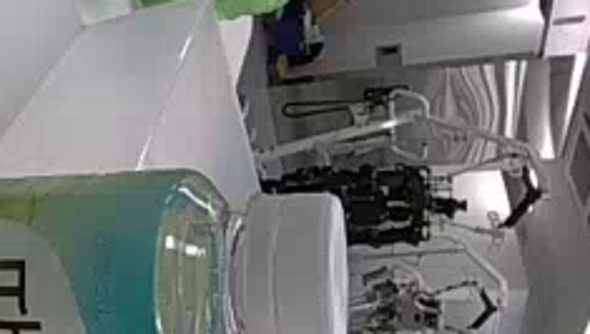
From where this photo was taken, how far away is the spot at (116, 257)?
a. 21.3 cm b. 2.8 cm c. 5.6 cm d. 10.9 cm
d.
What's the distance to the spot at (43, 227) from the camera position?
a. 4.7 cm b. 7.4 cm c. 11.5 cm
c.
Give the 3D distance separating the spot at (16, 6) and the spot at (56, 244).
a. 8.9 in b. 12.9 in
a.
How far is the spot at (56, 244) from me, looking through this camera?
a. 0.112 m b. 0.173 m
a.
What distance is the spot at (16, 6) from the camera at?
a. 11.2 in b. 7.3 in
a.
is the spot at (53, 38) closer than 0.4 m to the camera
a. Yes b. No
a.
